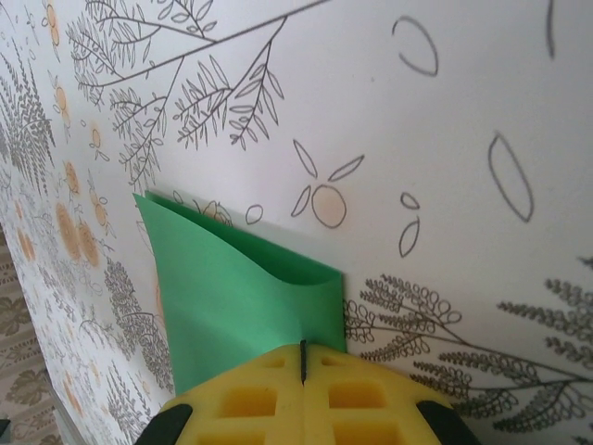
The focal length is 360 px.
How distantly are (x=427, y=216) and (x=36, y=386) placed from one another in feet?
2.632

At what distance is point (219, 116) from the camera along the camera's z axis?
95 mm

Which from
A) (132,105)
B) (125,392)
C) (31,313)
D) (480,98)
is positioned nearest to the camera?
(480,98)

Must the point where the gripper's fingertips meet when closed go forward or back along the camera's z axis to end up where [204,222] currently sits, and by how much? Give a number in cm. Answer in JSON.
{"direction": "forward", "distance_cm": 2.0}

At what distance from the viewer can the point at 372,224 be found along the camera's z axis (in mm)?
70

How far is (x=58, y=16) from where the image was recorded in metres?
0.154

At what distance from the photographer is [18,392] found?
0.613m

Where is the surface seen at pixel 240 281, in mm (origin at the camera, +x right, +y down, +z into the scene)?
(-17, 17, 105)

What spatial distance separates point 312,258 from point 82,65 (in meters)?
0.137

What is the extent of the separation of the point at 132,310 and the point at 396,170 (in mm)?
169

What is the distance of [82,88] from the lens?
0.158 meters

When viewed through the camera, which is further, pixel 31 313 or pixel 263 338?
pixel 31 313

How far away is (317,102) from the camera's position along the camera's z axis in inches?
2.83

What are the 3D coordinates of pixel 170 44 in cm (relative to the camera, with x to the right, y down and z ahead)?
(-3.7, -5.1, 10.2)

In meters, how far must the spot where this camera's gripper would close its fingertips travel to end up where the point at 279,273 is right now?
0.023

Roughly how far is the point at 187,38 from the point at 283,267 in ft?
0.216

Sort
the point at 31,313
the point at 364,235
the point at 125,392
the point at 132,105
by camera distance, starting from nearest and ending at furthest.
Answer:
the point at 364,235 → the point at 132,105 → the point at 125,392 → the point at 31,313

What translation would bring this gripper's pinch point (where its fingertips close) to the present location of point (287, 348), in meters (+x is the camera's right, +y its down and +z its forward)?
(-0.004, -0.006, -0.008)

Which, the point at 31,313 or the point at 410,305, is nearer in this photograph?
the point at 410,305

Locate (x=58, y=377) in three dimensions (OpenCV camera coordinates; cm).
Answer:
(-32.7, 21.1, 48.6)

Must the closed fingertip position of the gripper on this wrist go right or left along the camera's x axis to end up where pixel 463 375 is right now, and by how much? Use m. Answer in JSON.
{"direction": "right", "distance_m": 0.028}

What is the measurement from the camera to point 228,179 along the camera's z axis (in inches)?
3.90

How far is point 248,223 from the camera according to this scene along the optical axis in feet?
0.321

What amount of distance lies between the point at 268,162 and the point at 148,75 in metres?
0.059

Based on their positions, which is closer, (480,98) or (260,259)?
(480,98)

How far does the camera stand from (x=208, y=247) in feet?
0.367

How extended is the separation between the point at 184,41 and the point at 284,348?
8.4cm
